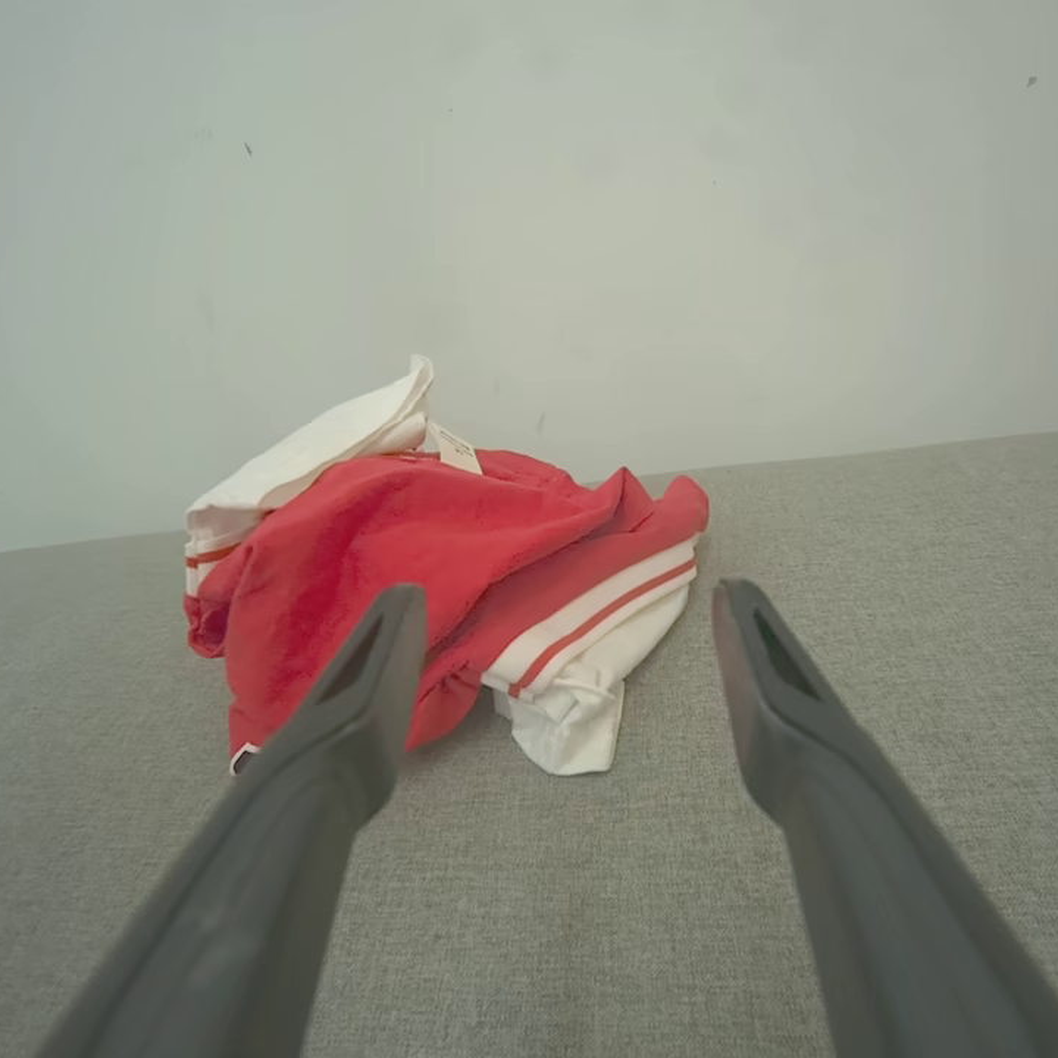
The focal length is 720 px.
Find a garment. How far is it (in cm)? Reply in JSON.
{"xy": [544, 556], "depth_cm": 25.8}
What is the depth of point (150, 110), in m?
0.54
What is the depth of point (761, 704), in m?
0.09
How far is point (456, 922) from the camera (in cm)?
20.7
